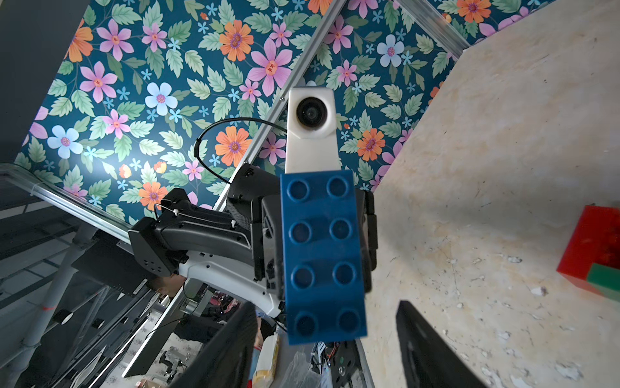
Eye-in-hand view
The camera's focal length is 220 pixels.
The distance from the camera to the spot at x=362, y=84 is 70.1 cm.
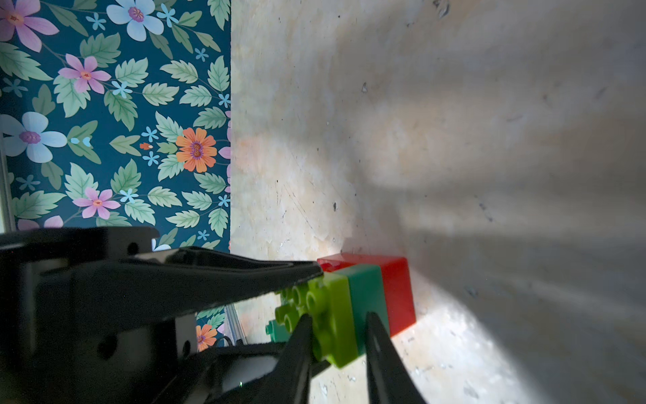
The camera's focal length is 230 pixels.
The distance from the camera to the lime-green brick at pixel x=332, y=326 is 8.9 cm.
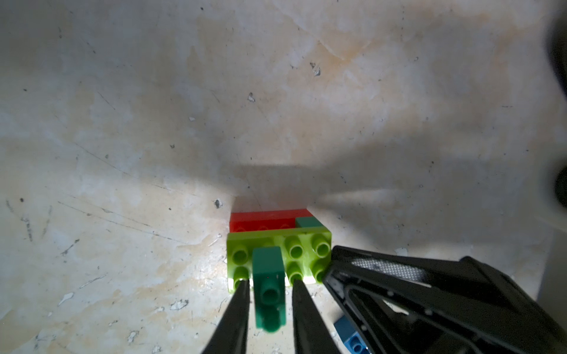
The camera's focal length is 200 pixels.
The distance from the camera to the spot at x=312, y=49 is 15.3 cm.
